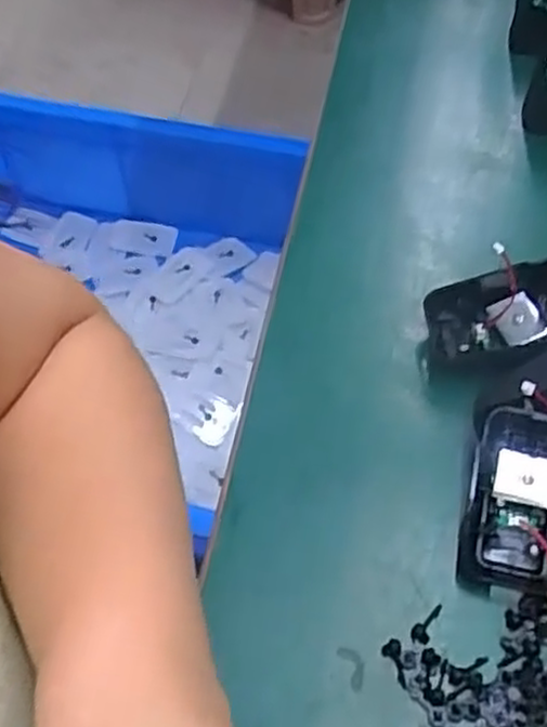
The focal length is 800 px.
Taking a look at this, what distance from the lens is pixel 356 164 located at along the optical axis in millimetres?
469

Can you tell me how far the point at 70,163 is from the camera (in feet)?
2.891

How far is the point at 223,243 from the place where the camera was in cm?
87.1

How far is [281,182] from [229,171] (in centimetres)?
5.4

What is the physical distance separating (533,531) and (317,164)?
0.816 feet

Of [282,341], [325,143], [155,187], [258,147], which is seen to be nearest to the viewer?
[282,341]

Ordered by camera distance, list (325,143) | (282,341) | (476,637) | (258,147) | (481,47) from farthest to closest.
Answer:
1. (258,147)
2. (481,47)
3. (325,143)
4. (282,341)
5. (476,637)

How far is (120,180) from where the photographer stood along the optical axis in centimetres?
86.9

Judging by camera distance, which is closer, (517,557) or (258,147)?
(517,557)

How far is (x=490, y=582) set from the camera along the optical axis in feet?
1.090

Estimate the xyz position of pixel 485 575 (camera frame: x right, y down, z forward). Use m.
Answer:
(0.087, 0.087, 0.334)

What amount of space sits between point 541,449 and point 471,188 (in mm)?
191

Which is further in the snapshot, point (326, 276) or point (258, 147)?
point (258, 147)

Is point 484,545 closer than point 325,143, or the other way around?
point 484,545

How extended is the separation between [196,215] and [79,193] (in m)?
0.143

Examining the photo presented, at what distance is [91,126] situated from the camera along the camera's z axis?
81.8cm

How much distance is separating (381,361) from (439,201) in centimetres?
11.6

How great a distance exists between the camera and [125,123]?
794mm

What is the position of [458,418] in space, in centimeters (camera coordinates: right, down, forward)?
(8.8, 2.6, 38.0)

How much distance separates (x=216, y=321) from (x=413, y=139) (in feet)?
1.187

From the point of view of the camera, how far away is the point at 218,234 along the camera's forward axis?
89.1 cm

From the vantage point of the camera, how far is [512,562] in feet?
1.096

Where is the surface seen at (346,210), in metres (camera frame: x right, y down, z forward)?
(0.041, -0.087, 0.449)
